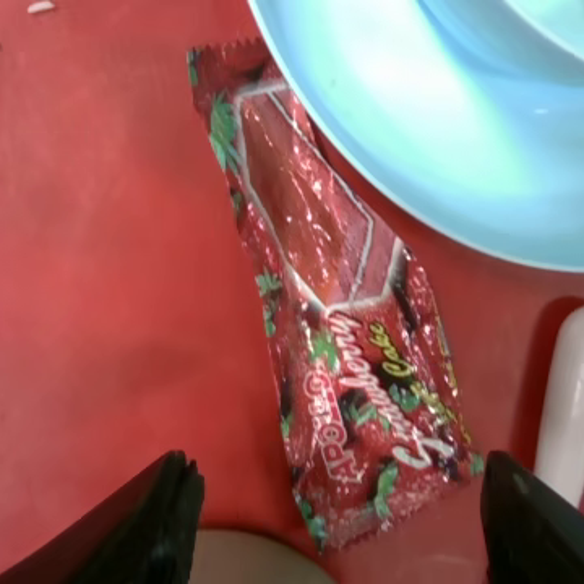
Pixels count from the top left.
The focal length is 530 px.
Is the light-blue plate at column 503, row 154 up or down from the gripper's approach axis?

Up.

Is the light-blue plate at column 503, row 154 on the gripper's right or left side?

Right.

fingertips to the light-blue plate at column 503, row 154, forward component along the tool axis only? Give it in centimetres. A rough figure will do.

8 cm.

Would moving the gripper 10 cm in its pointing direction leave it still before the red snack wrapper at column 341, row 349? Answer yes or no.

No.

